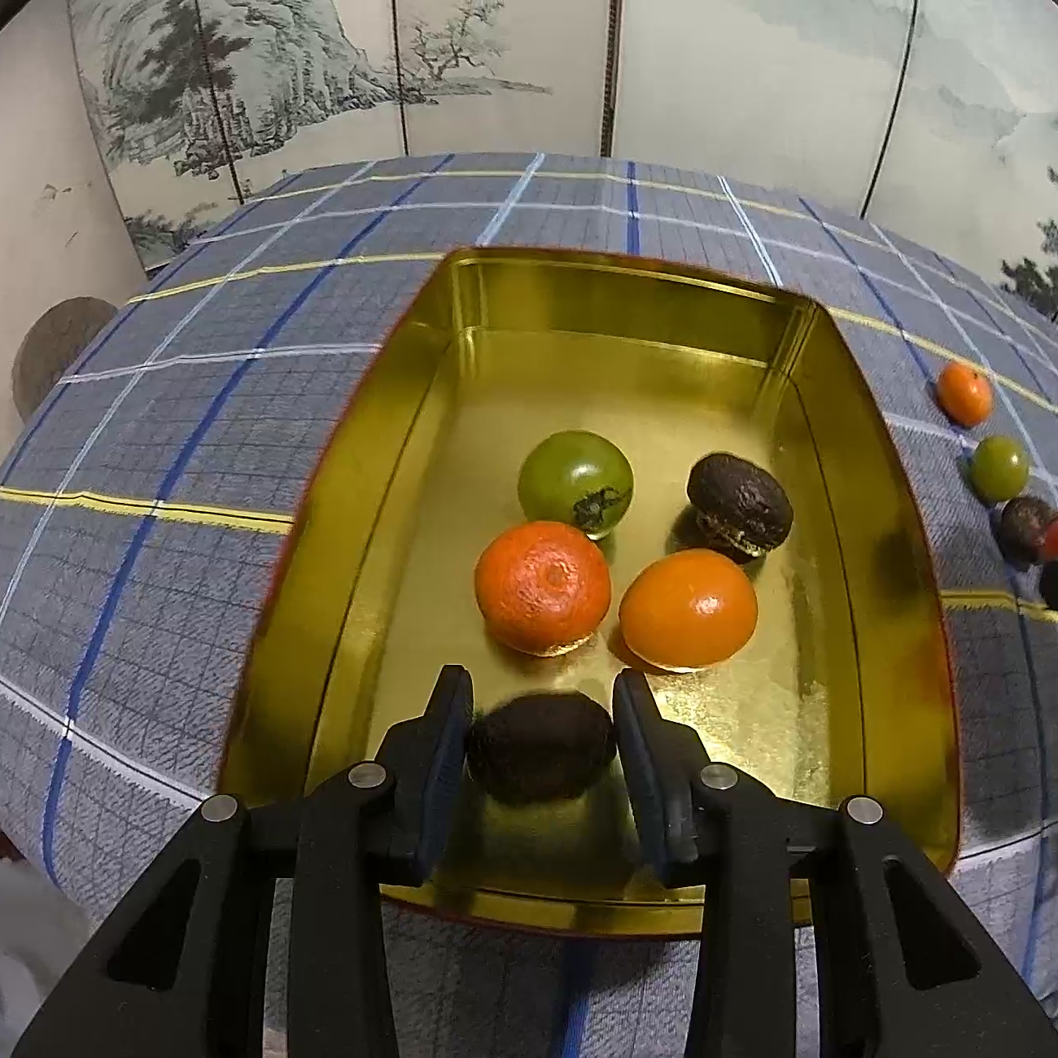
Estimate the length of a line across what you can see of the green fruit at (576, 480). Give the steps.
True size ≈ 3.4 cm
Edge pixels: (523, 464), (630, 497)
Size in pixels = √((630 − 523)² + (497 − 464)²) = 112 px
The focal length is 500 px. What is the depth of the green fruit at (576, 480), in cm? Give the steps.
Depth = focal length × true size ÷ size in pixels = 500 × 3.4 ÷ 112 = 15.2 cm
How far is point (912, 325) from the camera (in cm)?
27.8
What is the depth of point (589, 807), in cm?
12.6
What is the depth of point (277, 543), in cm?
17.1
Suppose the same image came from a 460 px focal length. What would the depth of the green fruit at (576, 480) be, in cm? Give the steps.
Depth = focal length × true size ÷ size in pixels = 460 × 3.4 ÷ 112 = 14.0 cm
